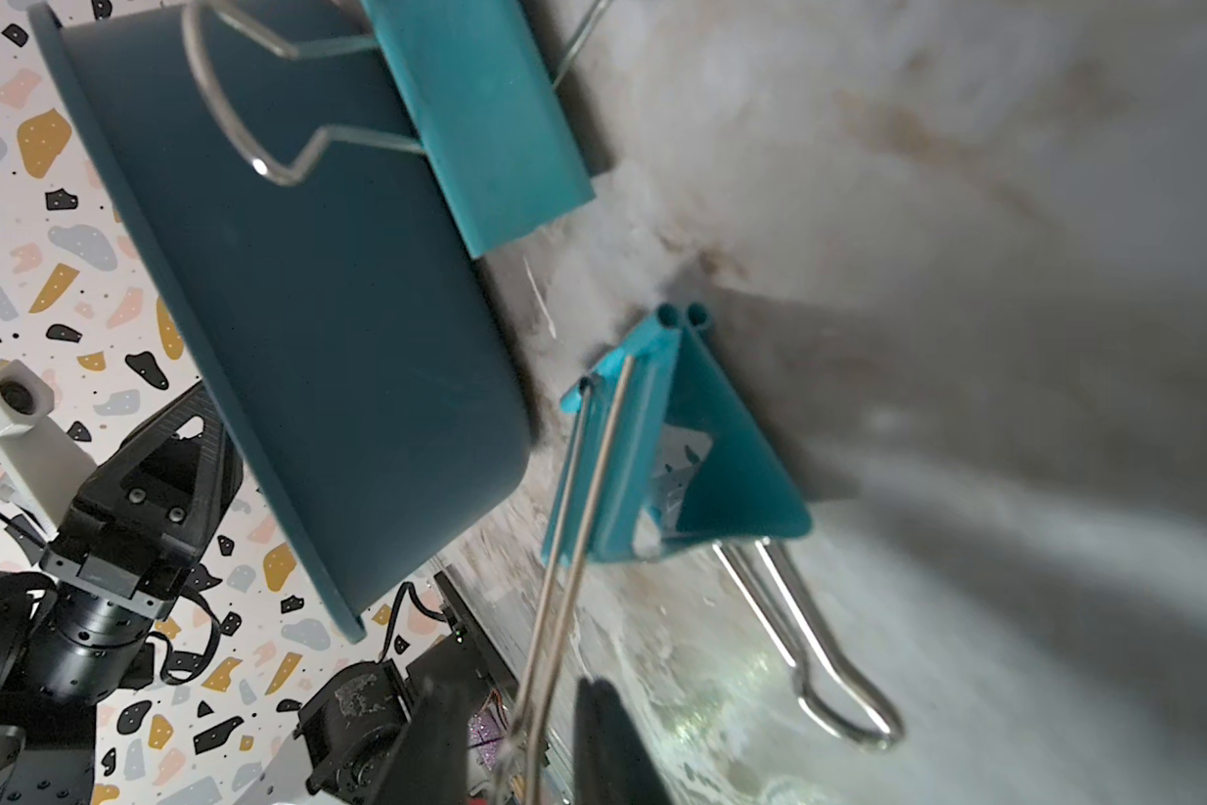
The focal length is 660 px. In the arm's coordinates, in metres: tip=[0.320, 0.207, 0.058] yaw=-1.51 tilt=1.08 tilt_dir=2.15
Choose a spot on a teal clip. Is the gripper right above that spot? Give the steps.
Teal clip: pixel (697, 450)
Going straight down, the gripper lands at: (751, 551)
Error right in the image ≈ -0.011 m
Error up in the image ≈ 0.024 m
Image right, in the arm's axes = (cos(yaw), sin(yaw)) = (cos(-1.51), sin(-1.51)) = (0.061, -0.998)
Image up, in the arm's axes = (-sin(yaw), cos(yaw)) = (0.998, 0.061)
Move = error right × image right + error up × image up = -0.011 × (0.061, -0.998) + 0.024 × (0.998, 0.061) = (0.023, 0.012) m
New position = tip + move = (0.320, 0.207) + (0.023, 0.012) = (0.343, 0.219) m
Length of the move = √(0.023² + 0.012²) = 0.026 m
Lined up (within 0.02 m)? 0.026 ≥ 0.02, so no
